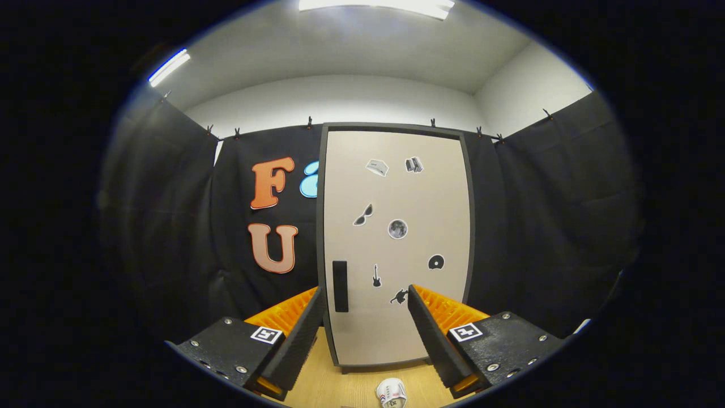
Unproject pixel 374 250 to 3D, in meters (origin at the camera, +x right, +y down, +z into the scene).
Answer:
(0.013, 0.094, 0.383)

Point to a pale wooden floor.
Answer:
[340, 385]

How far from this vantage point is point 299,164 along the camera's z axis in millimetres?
948

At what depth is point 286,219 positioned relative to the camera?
89.6 cm

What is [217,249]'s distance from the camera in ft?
2.715

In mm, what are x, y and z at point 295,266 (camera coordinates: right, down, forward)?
(-374, 324, 872)

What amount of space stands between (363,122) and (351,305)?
0.504 metres

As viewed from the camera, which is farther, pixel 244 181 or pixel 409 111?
pixel 409 111

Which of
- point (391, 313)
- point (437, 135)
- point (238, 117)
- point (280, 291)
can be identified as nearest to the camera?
point (391, 313)

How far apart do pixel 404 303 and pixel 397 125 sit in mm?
498

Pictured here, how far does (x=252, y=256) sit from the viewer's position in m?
0.884

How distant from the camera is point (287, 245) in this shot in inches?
34.63

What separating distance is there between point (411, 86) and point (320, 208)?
2028 mm

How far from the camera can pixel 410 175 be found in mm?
407

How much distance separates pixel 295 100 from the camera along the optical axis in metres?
1.390

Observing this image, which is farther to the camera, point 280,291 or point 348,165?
point 280,291

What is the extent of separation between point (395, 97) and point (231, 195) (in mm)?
1723

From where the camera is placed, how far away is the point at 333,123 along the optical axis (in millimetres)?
414
